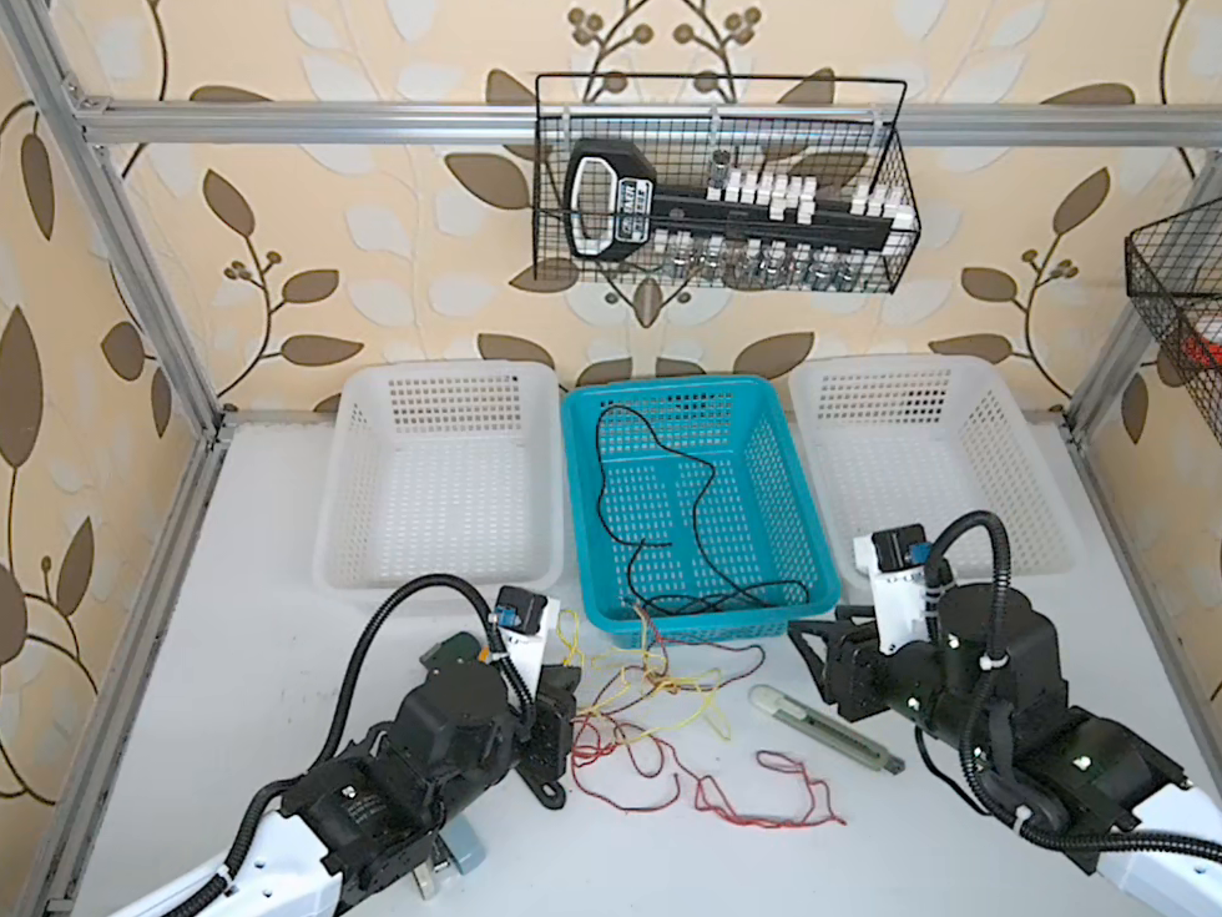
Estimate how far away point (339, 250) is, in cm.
106.1
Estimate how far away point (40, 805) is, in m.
0.926
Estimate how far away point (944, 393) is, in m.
1.166
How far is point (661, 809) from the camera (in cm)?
88.5
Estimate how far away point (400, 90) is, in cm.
92.6
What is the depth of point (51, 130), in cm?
92.0
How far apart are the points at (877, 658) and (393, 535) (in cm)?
62.2
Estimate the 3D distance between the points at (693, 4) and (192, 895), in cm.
83.5
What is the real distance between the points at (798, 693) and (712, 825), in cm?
17.6
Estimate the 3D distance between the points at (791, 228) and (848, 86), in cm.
20.0
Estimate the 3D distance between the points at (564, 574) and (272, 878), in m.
0.467
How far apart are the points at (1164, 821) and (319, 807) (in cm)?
49.6
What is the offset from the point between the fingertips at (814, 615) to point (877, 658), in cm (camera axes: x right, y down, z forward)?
2.2, 2.0, -10.0
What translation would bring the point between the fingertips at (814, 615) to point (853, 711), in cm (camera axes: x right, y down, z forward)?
0.7, 6.2, -9.1
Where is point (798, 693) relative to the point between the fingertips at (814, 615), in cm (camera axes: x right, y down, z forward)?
2.8, 10.2, 18.2
